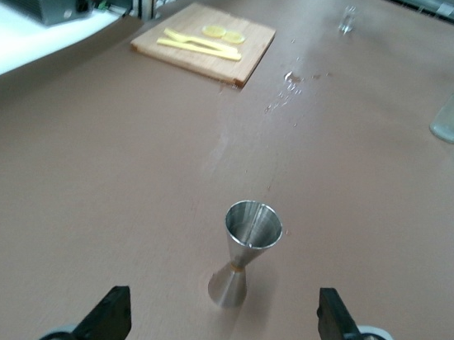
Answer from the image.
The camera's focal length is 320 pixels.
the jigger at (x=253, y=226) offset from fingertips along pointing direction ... 11.8 cm
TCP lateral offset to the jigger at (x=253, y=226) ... 1.7 cm to the right
